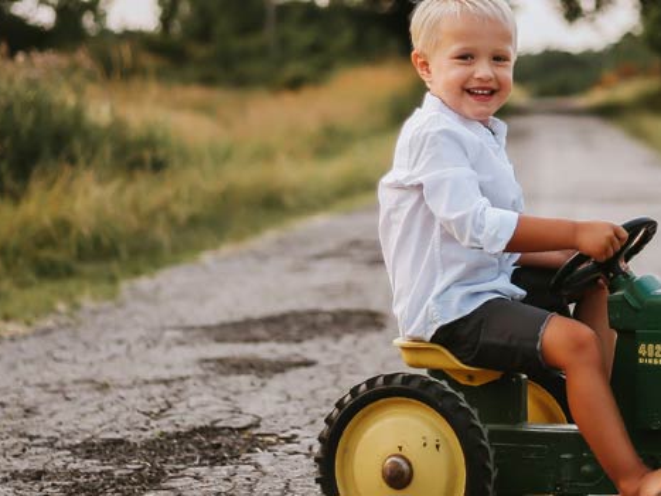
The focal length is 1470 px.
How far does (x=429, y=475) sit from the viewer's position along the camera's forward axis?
349 centimetres

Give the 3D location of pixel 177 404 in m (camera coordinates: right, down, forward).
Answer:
(-0.53, 0.55, 5.29)

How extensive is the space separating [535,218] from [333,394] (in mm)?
2356

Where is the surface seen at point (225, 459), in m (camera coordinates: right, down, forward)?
(-0.31, 0.63, 4.42)

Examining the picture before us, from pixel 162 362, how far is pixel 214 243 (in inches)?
198

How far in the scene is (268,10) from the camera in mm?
43056

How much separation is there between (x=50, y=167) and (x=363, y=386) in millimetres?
8099

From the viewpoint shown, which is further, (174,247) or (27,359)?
(174,247)

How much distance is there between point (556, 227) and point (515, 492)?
0.76 m

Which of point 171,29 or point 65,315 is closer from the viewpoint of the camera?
point 65,315

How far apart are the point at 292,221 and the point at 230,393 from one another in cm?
775

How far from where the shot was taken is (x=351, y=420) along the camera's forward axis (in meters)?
3.59

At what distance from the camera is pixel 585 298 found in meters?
3.56

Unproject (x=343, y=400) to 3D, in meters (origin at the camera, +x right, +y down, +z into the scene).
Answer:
(0.03, 0.37, 3.59)

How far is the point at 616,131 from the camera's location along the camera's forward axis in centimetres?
3697

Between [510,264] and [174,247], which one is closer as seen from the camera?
[510,264]

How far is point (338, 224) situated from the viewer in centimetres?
1279

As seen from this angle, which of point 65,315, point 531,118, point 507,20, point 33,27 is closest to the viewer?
point 507,20

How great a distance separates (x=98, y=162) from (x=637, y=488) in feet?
31.2

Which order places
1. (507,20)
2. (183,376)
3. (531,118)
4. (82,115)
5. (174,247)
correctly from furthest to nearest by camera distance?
(531,118), (82,115), (174,247), (183,376), (507,20)

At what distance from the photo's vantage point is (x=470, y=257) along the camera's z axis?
330cm

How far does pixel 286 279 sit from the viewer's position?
9005 millimetres

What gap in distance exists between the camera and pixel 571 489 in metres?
3.46
